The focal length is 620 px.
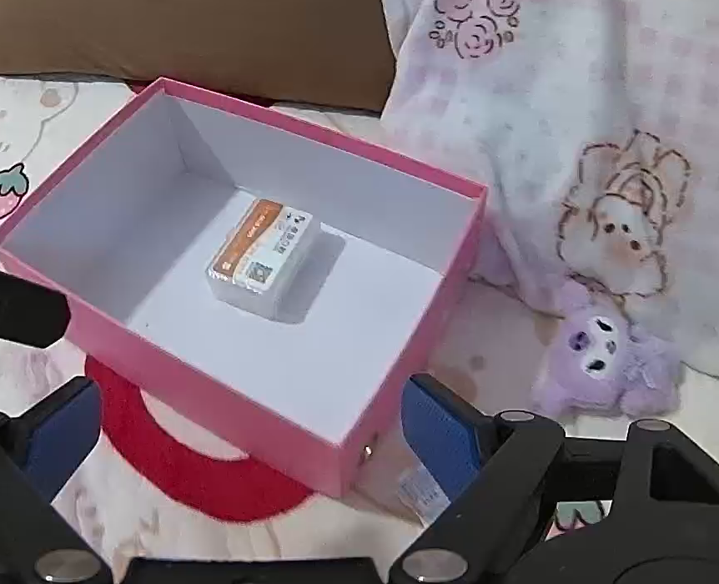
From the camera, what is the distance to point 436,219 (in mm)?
453

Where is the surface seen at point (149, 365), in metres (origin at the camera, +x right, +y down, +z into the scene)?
(-0.130, 0.048, 0.372)

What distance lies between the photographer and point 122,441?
0.409 m

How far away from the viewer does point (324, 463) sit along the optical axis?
337 millimetres

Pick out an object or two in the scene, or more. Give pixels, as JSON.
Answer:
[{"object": "box", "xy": [253, 385]}]

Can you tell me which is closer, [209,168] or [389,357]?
[389,357]

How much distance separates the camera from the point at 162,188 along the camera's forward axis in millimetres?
539

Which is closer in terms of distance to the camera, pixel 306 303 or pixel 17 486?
pixel 17 486

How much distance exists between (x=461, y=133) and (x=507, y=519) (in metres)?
0.401

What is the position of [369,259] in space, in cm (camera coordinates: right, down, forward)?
(0.9, -2.6, 50.8)

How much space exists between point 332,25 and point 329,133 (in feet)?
0.454

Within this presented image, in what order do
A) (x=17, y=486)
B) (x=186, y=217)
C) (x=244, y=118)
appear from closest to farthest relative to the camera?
(x=17, y=486), (x=244, y=118), (x=186, y=217)

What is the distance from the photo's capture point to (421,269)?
50.3 cm

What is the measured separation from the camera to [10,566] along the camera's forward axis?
52 mm

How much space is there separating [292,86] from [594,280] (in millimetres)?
333

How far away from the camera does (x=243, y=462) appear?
40.9cm

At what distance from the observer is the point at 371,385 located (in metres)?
0.445

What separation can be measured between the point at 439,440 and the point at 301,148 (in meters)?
0.376
